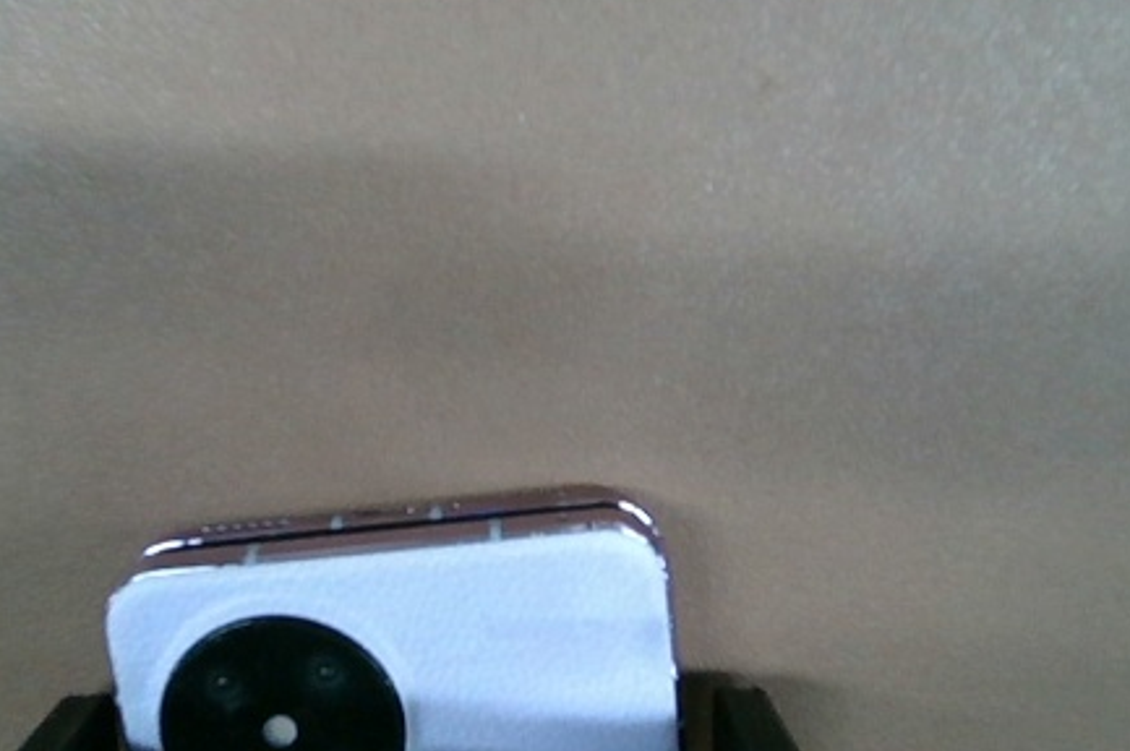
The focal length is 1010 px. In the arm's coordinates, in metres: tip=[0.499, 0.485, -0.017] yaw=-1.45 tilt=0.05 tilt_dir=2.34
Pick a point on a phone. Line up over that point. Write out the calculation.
Phone: at (405, 721)
Going straight down, the gripper lands at: (417, 707)
Error right in the image ≈ 0.003 m
Error up in the image ≈ 0.018 m
Image right, in the arm's axes = (cos(yaw), sin(yaw)) = (cos(-1.45), sin(-1.45)) = (0.121, -0.993)
Image up, in the arm's axes = (-sin(yaw), cos(yaw)) = (0.993, 0.121)
Move = error right × image right + error up × image up = 0.003 × (0.121, -0.993) + 0.018 × (0.993, 0.121) = (0.018, -0.001) m
Target = tip + move = (0.499, 0.485) + (0.018, -0.001) = (0.517, 0.484) m
Distance to move = √(0.018² + (-0.001)²) = 0.018 m
Lined up to begin with (within 0.02 m)? 0.018 < 0.02, so yes
